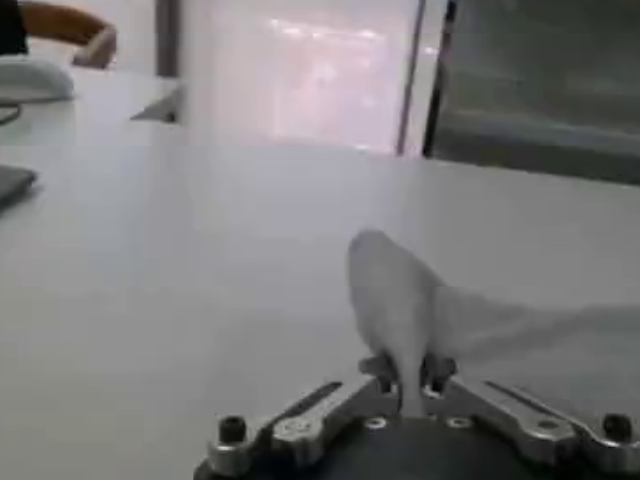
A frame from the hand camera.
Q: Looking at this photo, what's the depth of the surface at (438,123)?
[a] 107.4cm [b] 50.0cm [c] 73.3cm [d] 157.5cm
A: [a] 107.4cm
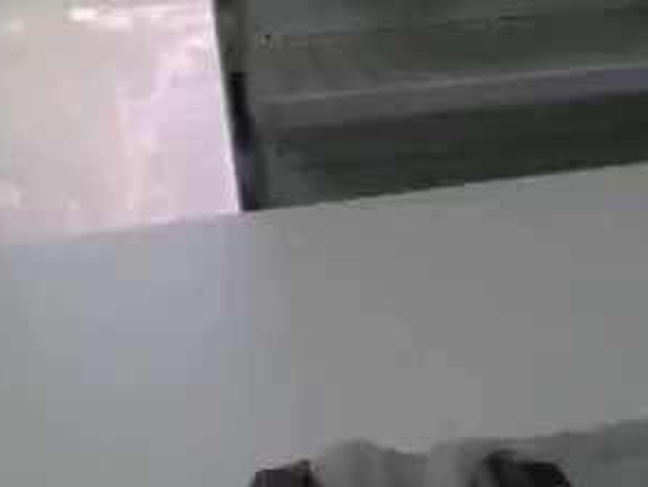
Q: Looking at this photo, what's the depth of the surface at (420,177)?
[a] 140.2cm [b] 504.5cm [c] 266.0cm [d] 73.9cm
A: [a] 140.2cm
